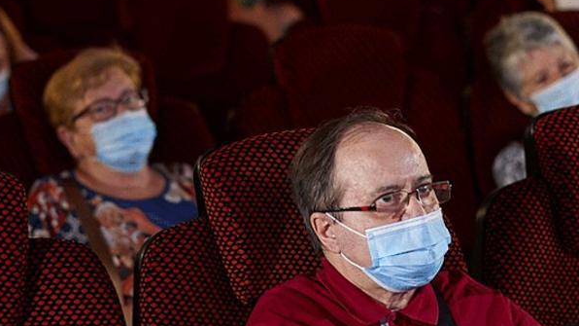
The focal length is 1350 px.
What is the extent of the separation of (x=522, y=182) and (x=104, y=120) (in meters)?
1.01

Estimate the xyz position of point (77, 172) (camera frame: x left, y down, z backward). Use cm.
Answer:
(48, 2, -302)

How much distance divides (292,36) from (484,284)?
120 cm

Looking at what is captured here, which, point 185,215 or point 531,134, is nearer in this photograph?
point 531,134

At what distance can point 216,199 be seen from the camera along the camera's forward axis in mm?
2120

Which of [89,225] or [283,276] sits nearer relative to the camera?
[283,276]

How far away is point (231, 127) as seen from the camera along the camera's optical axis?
333 centimetres

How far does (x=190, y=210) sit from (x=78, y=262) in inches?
39.0

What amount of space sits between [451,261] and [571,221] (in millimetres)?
268

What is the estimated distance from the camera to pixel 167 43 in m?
4.33

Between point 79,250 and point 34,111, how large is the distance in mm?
1043

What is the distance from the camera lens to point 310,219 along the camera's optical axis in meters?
2.09

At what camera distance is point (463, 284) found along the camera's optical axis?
212 cm

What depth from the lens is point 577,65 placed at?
131 inches

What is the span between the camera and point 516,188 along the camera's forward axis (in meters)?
2.37

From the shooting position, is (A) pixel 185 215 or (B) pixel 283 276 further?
(A) pixel 185 215

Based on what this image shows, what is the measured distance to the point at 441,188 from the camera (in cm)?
211

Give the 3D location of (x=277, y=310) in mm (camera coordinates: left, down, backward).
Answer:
(18, 217, -1988)

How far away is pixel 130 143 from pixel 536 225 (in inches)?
39.4

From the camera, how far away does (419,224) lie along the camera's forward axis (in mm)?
2041

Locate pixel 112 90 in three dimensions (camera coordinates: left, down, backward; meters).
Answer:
(0.39, -0.16, -2.99)
